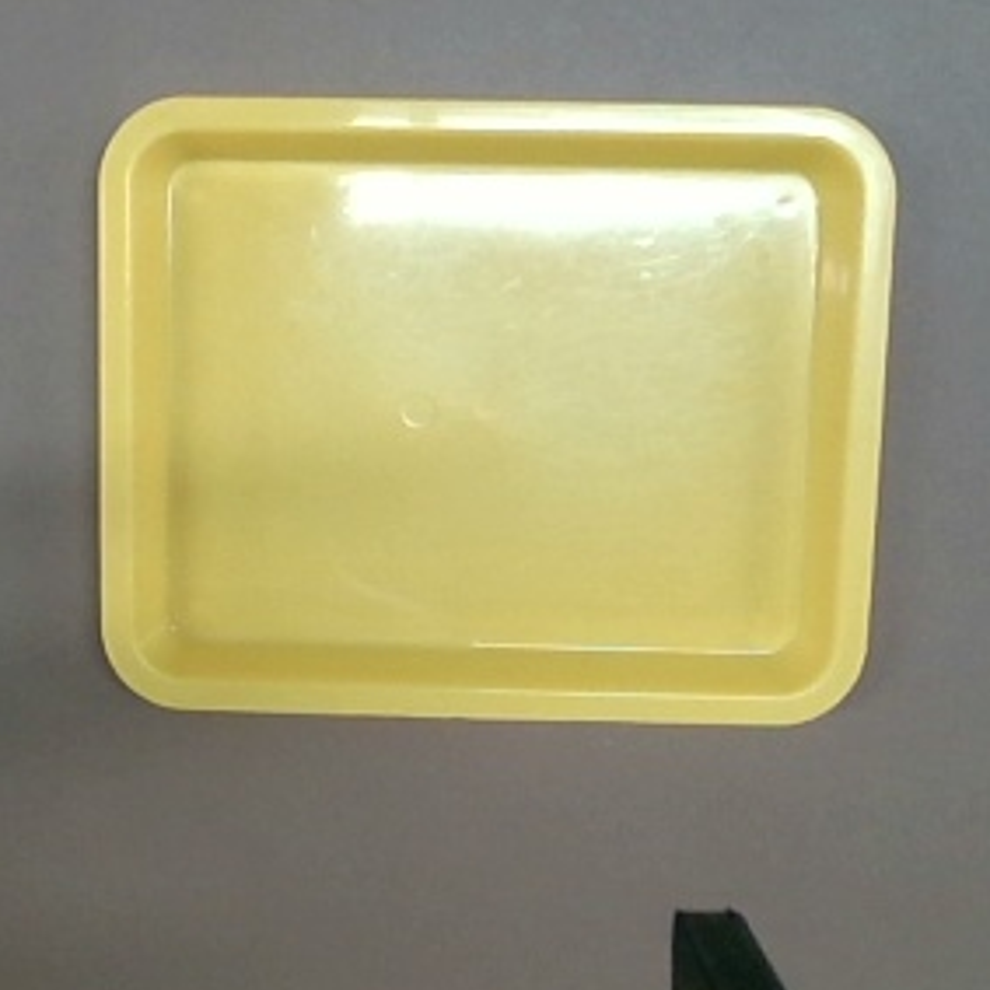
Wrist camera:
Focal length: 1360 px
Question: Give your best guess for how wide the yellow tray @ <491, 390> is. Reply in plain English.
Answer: I'd put it at 33.1 cm.

